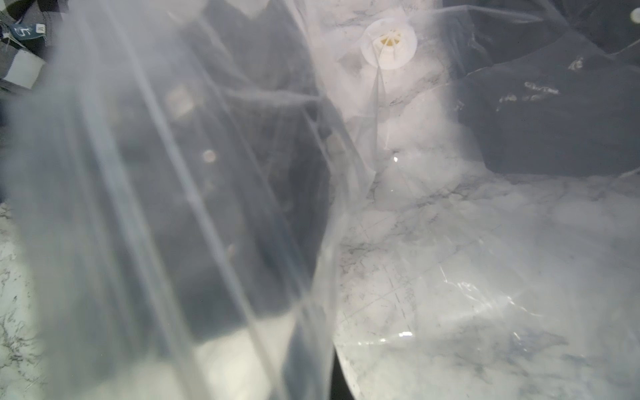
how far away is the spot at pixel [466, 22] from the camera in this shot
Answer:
approx. 22.9 cm
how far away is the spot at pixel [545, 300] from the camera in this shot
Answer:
approx. 17.3 cm
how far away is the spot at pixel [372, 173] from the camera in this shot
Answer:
approx. 21.1 cm
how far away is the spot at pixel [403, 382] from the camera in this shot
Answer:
approx. 17.4 cm
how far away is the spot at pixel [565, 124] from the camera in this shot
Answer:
approx. 19.6 cm
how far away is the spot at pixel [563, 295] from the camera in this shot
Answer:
approx. 17.2 cm
